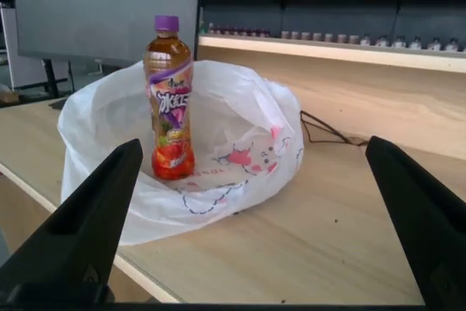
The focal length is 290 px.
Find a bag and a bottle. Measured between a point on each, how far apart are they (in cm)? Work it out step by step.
Bag: pixel (253, 97), depth ≈ 46.4 cm
Bottle: pixel (169, 105), depth ≈ 37.3 cm
Offset in the image plane ≈ 11.7 cm
Depth offset = 46.4 − 37.3 = 9.1 cm
Total distance = √(offset in the image plane² + depth offset²) = √(11.7² + 9.1²) = 14.8 cm
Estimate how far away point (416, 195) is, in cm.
8.9
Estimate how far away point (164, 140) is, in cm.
39.8
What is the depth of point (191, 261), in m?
0.292
